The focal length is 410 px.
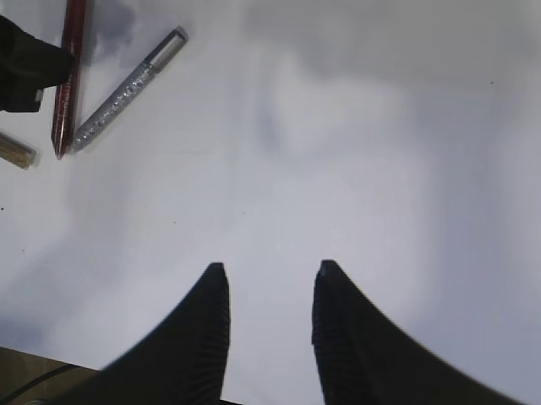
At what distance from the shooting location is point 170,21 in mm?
312

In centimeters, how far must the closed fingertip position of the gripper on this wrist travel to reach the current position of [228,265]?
21.9

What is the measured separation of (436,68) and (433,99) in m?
0.020

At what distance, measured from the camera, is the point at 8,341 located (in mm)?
397

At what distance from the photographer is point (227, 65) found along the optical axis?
308 mm

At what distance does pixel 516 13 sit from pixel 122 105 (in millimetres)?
280

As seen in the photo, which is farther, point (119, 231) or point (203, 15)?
point (119, 231)

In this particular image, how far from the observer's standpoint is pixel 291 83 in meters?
0.301

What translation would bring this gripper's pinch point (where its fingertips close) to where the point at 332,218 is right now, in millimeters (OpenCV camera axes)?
(46, -2, 189)

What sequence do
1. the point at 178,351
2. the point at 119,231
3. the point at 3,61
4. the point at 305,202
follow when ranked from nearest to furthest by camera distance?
the point at 178,351 < the point at 3,61 < the point at 305,202 < the point at 119,231

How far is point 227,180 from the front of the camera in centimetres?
32.3

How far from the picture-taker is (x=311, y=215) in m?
0.313

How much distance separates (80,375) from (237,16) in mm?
356

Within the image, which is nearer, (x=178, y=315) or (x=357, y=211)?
(x=178, y=315)

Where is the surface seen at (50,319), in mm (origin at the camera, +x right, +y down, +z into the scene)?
(-202, 121, 382)

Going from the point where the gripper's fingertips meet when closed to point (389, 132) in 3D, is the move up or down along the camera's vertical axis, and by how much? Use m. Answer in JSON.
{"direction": "up", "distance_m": 0.064}

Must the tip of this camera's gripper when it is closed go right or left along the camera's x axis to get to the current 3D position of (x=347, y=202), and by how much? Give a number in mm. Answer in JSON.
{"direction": "right", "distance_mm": 56}

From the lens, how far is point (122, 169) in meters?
0.341

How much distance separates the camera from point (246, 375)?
0.347 m

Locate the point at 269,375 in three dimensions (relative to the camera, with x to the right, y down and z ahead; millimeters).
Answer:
(-3, 154, 342)

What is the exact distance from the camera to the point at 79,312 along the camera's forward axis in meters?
0.373

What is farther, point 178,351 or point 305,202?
point 305,202

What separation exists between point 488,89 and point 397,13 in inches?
3.05

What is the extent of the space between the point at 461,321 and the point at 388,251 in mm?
72

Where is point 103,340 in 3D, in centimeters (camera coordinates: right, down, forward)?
(-15.0, 13.7, 37.2)

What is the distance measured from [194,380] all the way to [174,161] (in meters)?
0.273

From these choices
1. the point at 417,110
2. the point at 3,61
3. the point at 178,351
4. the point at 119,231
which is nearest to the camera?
the point at 178,351
